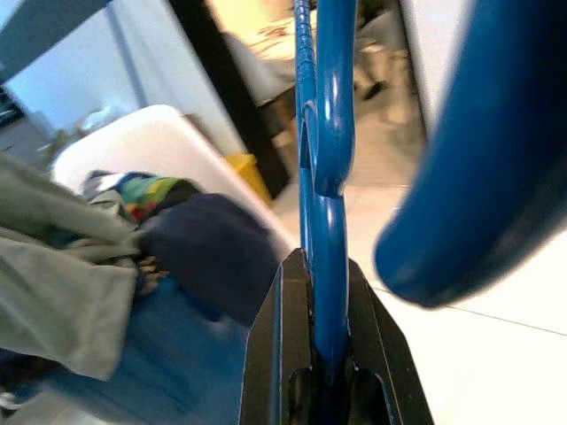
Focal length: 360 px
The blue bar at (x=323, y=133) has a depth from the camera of 6.1 centimeters.
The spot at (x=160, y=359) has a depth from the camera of 33.6 centimeters.
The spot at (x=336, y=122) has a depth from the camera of 6.0 centimeters.
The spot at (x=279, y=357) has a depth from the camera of 6.7 centimeters.
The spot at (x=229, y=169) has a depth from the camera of 57.2 centimeters.
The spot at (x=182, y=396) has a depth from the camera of 37.3 centimeters.
